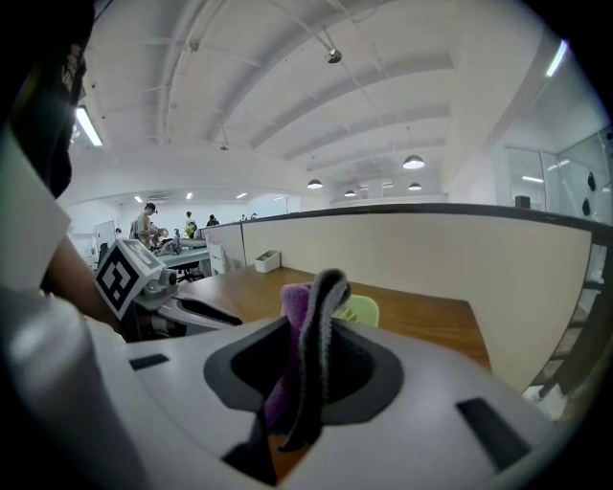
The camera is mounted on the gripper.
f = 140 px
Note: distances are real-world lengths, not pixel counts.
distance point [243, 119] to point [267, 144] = 53.8 inches
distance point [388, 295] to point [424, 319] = 5.7 inches
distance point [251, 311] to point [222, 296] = 7.0 inches
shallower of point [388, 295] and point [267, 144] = point [388, 295]
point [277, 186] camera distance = 195.0 inches
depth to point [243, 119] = 106.9 inches
